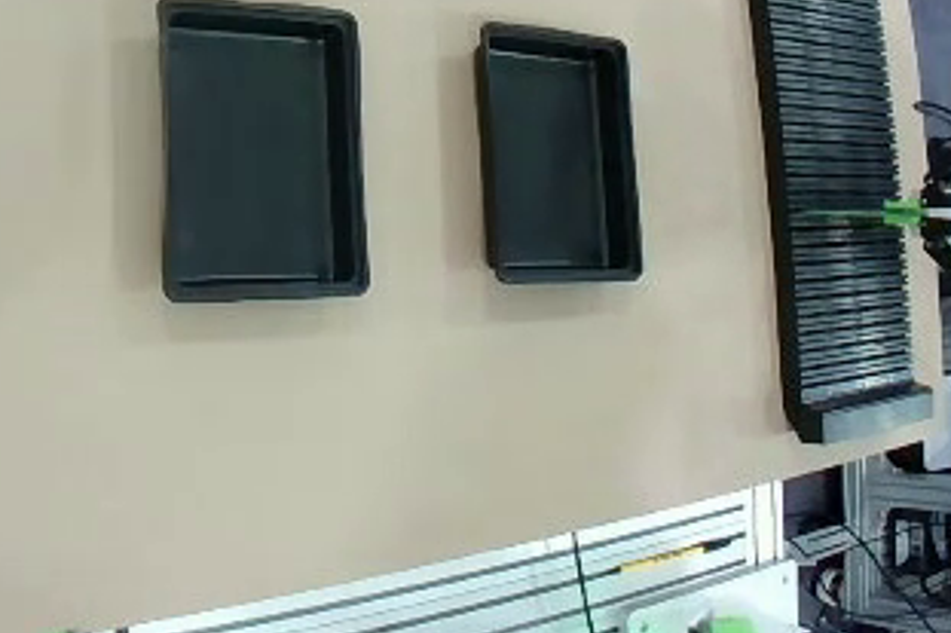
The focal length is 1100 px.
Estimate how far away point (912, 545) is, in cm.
214.8
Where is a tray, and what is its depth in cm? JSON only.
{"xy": [258, 81], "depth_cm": 71.5}
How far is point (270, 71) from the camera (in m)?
0.718
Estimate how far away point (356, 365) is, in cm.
74.7
